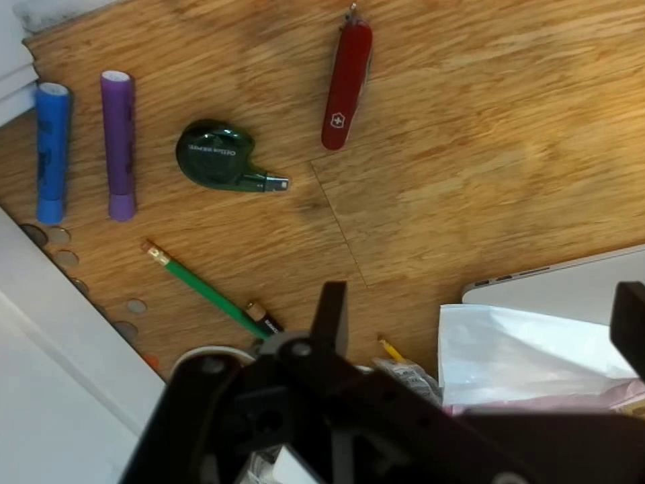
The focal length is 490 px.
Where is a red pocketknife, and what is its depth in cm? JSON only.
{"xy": [346, 87], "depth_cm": 32.0}
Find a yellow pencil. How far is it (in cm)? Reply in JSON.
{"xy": [391, 350], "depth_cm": 49.5}
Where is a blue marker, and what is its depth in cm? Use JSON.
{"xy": [53, 152], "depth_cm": 35.8}
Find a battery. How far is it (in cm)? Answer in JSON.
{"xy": [264, 318], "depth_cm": 46.3}
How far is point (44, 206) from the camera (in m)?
0.387
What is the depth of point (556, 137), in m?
0.361
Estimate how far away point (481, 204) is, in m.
0.396
